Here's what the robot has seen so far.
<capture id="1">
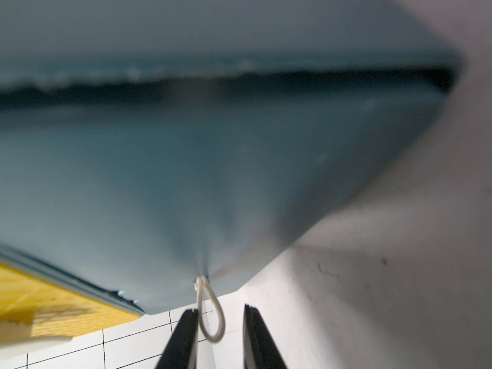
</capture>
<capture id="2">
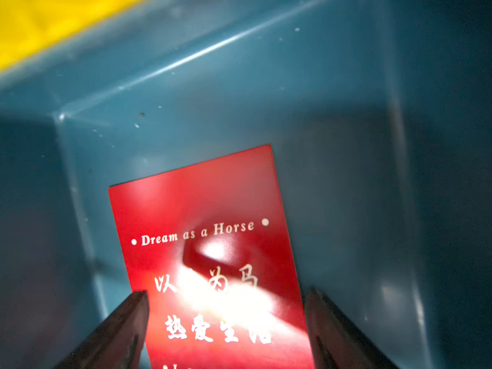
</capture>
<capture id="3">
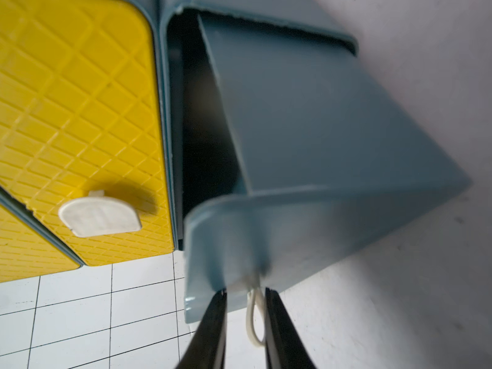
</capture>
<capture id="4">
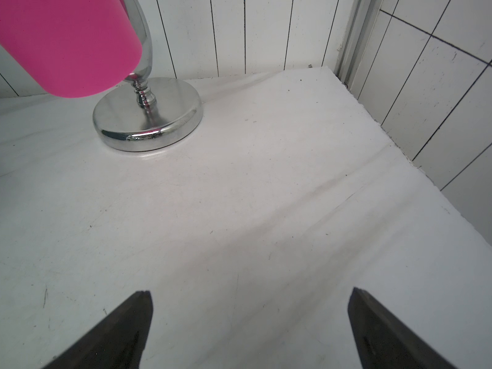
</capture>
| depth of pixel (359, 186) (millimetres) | 235 |
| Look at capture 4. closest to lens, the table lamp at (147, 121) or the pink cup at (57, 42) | pink cup |
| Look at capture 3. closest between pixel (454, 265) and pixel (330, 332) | pixel (454, 265) |
